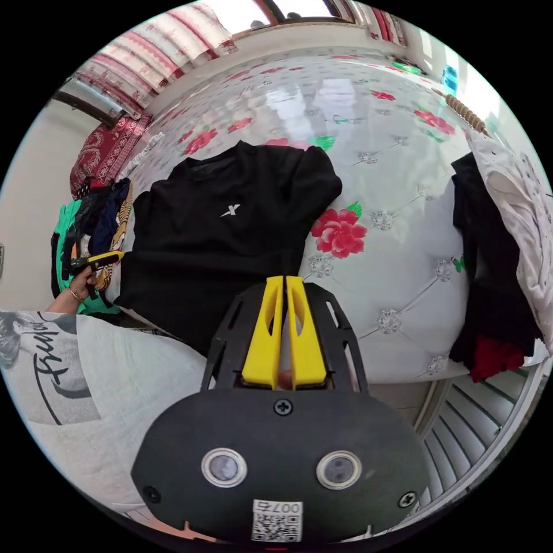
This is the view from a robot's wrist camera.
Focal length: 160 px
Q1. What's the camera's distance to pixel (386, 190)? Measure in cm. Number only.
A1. 21.6

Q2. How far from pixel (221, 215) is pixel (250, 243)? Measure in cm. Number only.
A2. 10.1

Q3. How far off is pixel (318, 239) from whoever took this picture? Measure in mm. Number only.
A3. 245

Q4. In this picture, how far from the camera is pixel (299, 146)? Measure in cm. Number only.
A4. 28.3

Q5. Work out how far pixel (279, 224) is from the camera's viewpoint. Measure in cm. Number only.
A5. 25.6

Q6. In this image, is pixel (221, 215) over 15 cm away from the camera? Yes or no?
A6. yes

